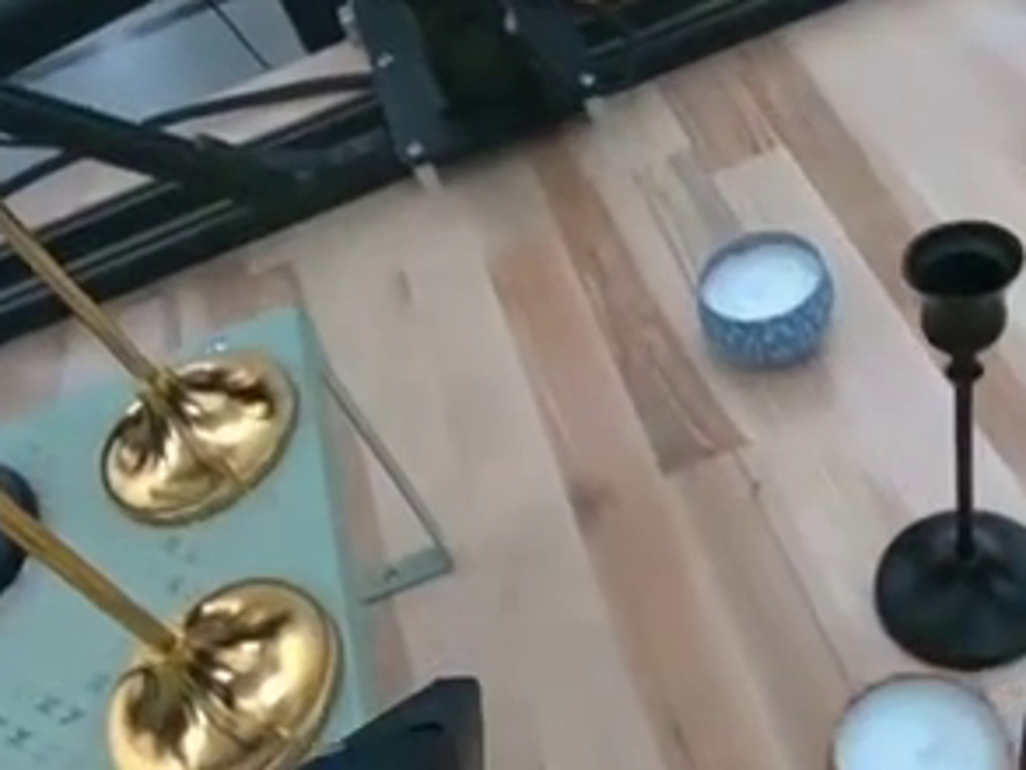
For my depth test, please say which of the stand at pixel (964, 579) and the small blue tealight cup at pixel (768, 285) is the farther object. Tell me briefly.
The small blue tealight cup, it's more distant.

How wide does the small blue tealight cup at pixel (768, 285) measure? Tell me briefly.
Approximately 60 mm.

